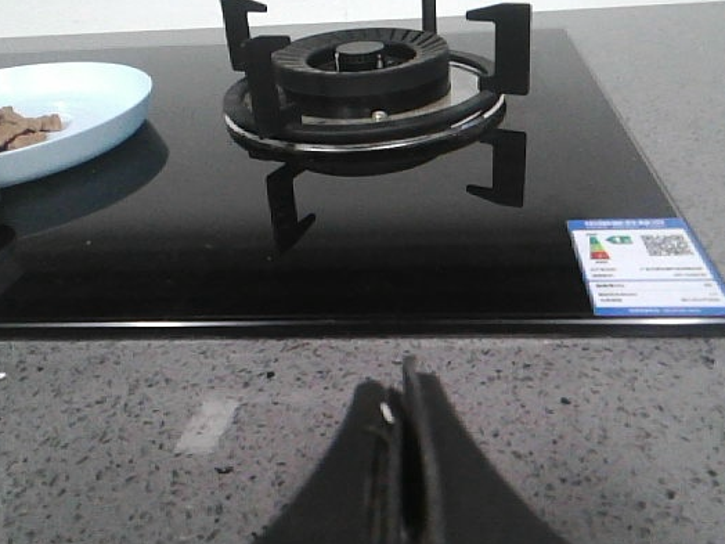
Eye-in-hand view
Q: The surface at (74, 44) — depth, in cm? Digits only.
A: 67.0
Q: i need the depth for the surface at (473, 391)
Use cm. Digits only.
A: 20.9
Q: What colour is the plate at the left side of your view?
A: The plate is light blue.
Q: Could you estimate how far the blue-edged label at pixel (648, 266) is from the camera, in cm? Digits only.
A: 24.5
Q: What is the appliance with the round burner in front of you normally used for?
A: Cooking or heating food
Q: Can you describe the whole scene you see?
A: I see a black glass-topped gas stove set on a speckled grey countertop, with a round burner and pan supports near the back. A plate holding some small brown pieces sits on the left, and a printed sticker with a QR code is on the right corner of the stove. My dark gripper is visible at the bottom of the view.
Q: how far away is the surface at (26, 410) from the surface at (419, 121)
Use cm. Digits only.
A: 23.3
